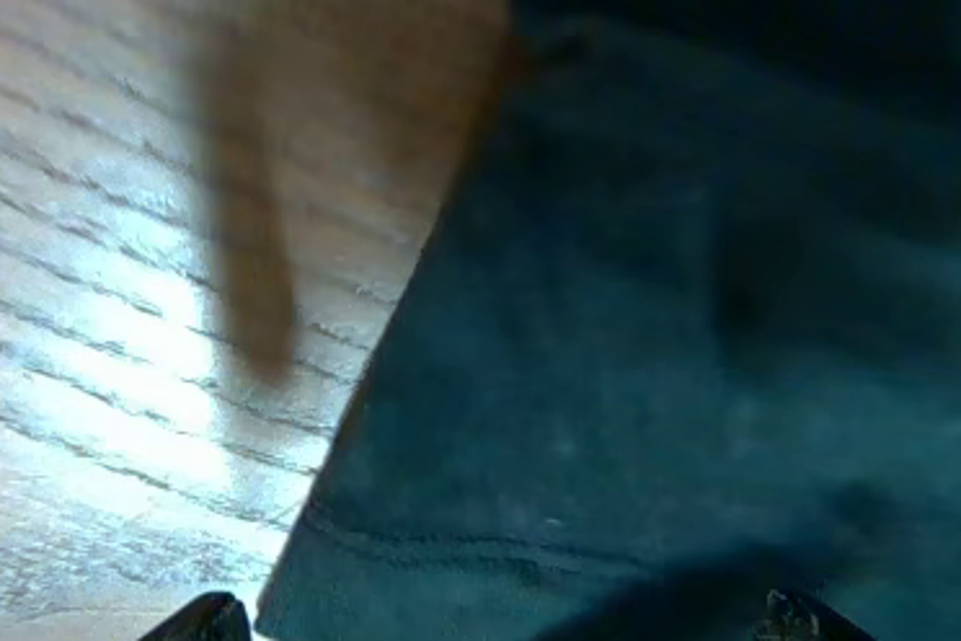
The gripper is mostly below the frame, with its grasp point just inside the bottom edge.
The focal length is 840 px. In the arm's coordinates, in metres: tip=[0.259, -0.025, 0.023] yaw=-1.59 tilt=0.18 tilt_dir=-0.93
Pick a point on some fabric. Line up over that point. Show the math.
Fabric: at (856, 334)
Spot straight below the gripper: (466, 486)
Gap right in the picture: about 0.059 m
Gap up in the picture: about 0.023 m
Picture right, in the arm's axes = (cos(yaw), sin(yaw)) = (cos(-1.59), sin(-1.59)) = (-0.019, -1.000)
Picture up, in the arm's axes = (-sin(yaw), cos(yaw)) = (1.000, -0.019)
Move = gap right * picture right + gap up * picture up = 0.059 * (-0.019, -1.000) + 0.023 * (1.000, -0.019) = (0.022, -0.059) m
Goal = tip + move = (0.259, -0.025) + (0.022, -0.059) = (0.281, -0.084) m
Distance to move = sqrt(0.022^2 + (-0.059)^2) = 0.063 m
Lined up already (within 0.02 m)? 0.063 >= 0.02, so no
